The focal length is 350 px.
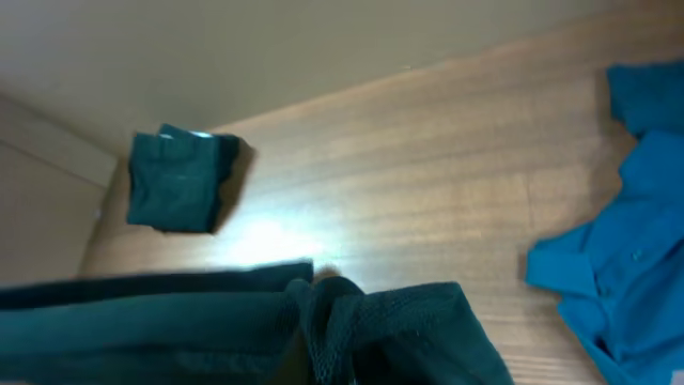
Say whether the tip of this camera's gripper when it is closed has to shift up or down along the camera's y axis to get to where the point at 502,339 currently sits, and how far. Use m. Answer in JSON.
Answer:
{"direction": "down", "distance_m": 0.168}

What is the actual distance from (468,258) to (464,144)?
205 millimetres

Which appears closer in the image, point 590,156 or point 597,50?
point 590,156

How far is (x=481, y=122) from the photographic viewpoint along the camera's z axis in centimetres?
62.1

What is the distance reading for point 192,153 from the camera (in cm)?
80.3

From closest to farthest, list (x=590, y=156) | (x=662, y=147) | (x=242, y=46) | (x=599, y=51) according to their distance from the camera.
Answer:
(x=662, y=147)
(x=590, y=156)
(x=599, y=51)
(x=242, y=46)

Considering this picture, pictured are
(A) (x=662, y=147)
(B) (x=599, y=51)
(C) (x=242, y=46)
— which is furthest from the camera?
(C) (x=242, y=46)

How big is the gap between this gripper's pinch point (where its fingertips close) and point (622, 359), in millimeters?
441

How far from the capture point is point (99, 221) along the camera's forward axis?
0.995 metres

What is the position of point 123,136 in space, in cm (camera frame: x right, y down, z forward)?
(-62.0, -15.9, 99.2)

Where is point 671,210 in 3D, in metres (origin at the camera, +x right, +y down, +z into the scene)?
(0.391, 0.022, 0.403)

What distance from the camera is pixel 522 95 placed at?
2.001 feet

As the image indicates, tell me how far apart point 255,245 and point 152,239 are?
329 millimetres

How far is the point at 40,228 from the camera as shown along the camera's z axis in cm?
88.2

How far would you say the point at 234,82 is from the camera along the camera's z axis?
0.786m

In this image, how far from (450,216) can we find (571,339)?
0.229m

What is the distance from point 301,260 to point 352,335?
597mm

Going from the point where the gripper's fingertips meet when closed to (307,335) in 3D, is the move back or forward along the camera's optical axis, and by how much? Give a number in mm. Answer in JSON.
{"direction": "back", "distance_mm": 23}

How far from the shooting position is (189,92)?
2.674 ft

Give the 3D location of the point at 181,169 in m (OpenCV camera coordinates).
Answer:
(-0.368, -0.052, 0.808)

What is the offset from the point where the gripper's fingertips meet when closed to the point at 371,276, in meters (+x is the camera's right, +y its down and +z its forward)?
(0.056, 0.108, 0.491)

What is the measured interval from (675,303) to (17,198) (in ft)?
4.118

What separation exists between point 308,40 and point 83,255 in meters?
0.853

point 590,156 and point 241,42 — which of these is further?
point 241,42

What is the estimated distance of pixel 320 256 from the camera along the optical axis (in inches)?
25.36

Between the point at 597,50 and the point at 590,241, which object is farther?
the point at 597,50

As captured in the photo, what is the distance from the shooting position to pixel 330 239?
25.58 inches
